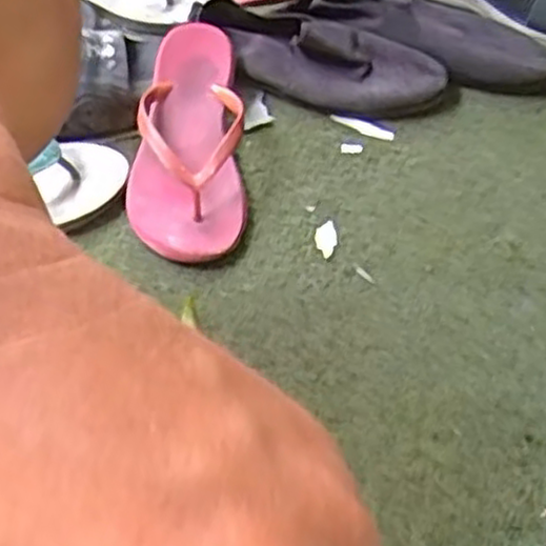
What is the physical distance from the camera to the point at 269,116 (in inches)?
28.97

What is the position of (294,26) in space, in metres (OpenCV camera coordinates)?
(0.019, -0.234, 0.766)

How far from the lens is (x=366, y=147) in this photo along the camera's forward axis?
0.70 metres

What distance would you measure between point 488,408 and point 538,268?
0.13 m

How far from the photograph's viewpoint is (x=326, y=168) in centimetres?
68.7

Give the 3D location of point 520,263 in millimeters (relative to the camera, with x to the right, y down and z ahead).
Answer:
(186, -7, 623)

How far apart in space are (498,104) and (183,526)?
0.71 meters

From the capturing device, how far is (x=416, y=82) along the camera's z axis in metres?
0.74

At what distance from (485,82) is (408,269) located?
0.761ft

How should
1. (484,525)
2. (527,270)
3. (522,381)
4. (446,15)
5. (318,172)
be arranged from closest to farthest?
(484,525) → (522,381) → (527,270) → (318,172) → (446,15)

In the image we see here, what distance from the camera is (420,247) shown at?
25.04 inches

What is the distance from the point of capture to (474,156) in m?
0.70

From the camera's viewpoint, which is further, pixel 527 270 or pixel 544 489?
pixel 527 270

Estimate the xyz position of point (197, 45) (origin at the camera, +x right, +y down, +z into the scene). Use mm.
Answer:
(-71, -212, 742)

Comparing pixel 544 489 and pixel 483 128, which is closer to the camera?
pixel 544 489

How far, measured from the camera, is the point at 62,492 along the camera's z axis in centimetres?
9.2

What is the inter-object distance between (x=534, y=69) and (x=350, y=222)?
24.5 centimetres

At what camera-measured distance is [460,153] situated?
0.70 m

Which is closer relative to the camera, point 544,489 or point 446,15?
point 544,489

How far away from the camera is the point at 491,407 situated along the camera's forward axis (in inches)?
21.40

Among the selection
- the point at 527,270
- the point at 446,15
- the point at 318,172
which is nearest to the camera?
the point at 527,270

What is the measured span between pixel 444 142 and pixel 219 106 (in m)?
0.20
